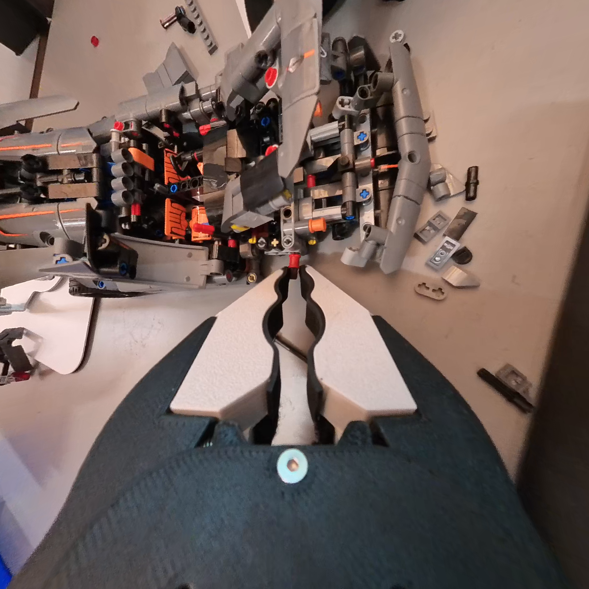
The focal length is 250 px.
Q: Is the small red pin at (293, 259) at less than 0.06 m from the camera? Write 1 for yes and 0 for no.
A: 0
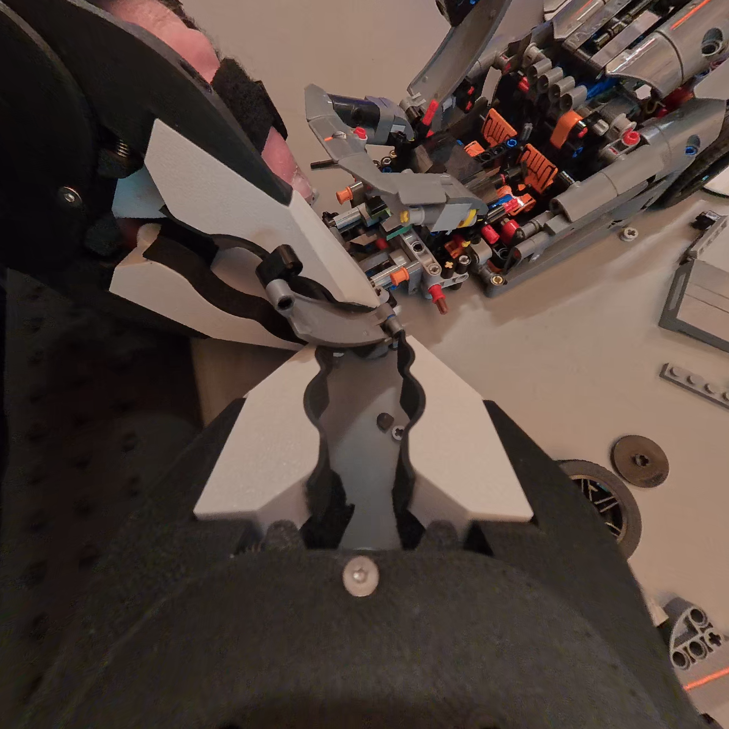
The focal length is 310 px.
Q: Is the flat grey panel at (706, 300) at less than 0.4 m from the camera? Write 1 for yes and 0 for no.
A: 1
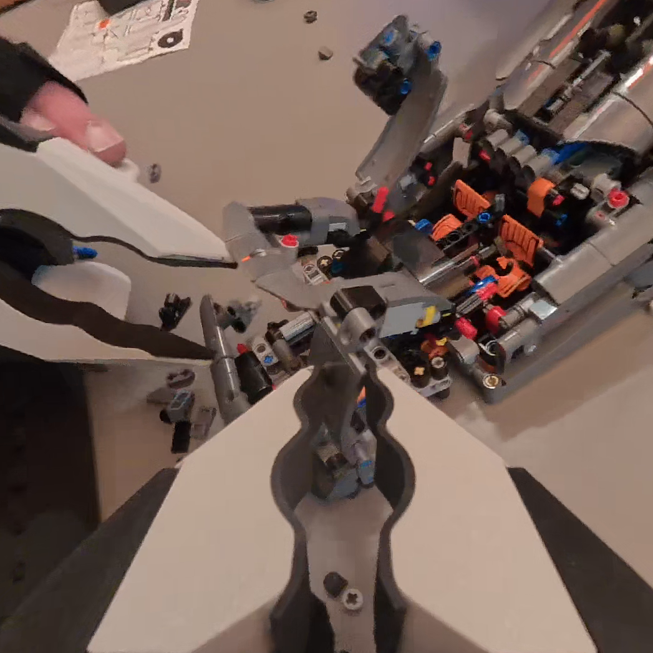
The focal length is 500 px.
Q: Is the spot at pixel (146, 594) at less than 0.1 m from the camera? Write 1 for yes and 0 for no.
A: 1
